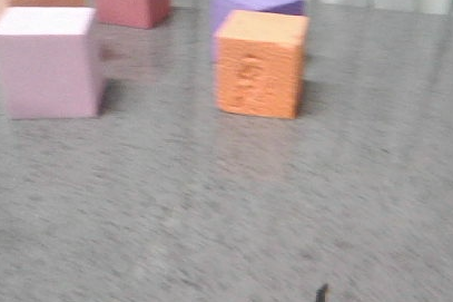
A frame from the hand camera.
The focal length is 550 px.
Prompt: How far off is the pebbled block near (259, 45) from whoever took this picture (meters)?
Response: 0.39 m.

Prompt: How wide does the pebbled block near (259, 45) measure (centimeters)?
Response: 6 cm.

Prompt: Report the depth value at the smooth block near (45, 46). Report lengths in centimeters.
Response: 37 cm.

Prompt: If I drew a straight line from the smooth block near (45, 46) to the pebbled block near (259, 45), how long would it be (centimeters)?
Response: 14 cm.

